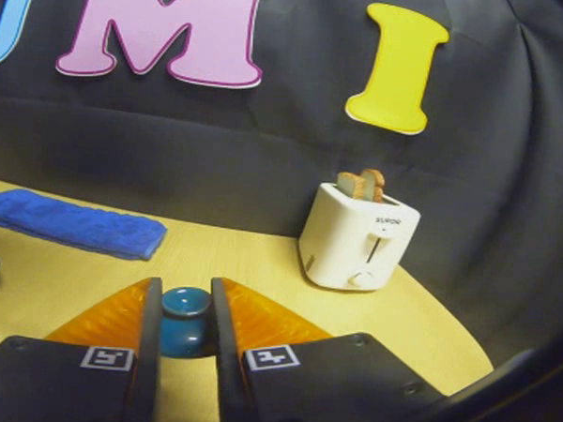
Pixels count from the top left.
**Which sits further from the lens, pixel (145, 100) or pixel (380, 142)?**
Pixel (380, 142)

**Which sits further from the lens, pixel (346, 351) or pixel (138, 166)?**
Pixel (138, 166)

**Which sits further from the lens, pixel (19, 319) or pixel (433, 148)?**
Pixel (433, 148)

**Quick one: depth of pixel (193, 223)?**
~575 mm

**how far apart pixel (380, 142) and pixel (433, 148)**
~125 mm

